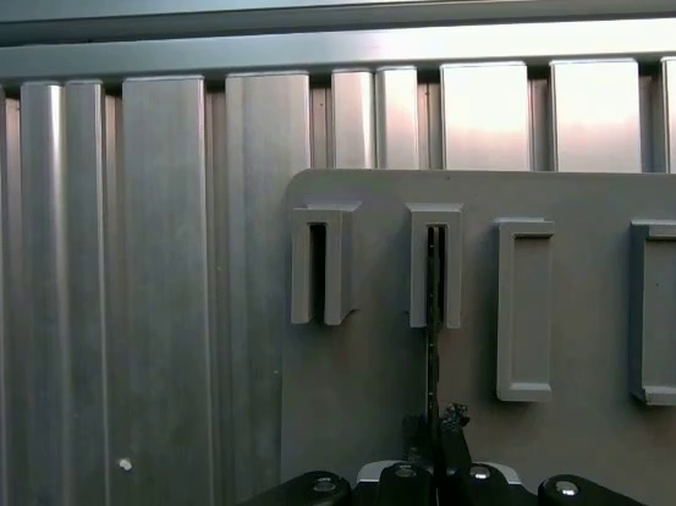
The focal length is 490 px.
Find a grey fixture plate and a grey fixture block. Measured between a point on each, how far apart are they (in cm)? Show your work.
Grey fixture plate: pixel (351, 374), depth ~ 17.1 cm
Grey fixture block: pixel (666, 264), depth ~ 15.7 cm
Offset in the image plane ~ 11.2 cm
Depth offset = 17.1 - 15.7 = 1.4 cm
Total distance = sqrt(offset in the image plane**2 + depth offset**2) = sqrt(11.2**2 + 1.4**2) = 11.3 cm
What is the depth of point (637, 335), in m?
0.16
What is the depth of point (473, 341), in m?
0.17
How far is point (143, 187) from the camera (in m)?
0.18
